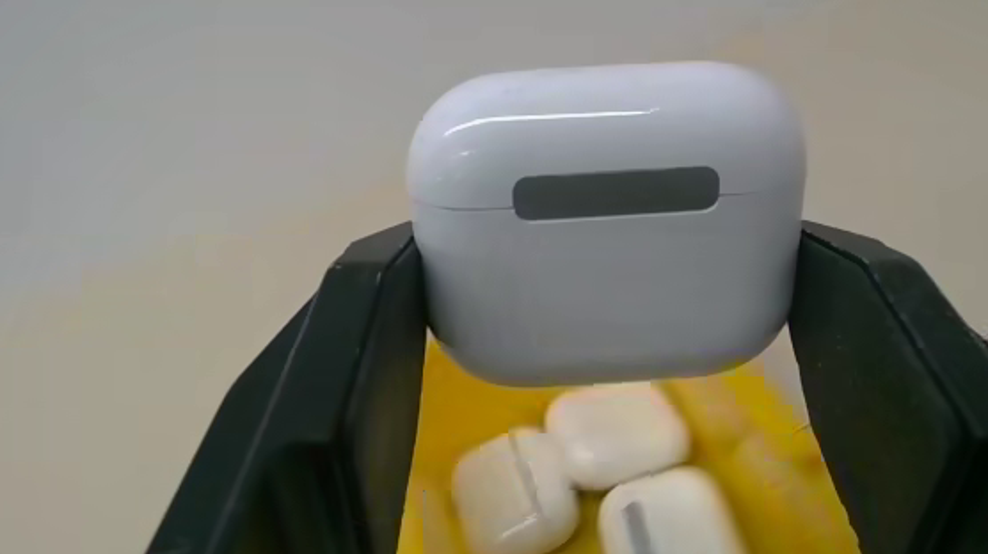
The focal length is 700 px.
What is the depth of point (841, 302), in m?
0.079
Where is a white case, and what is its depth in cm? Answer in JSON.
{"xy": [610, 210], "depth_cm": 8.2}
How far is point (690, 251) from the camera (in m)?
0.084
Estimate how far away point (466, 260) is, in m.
0.083
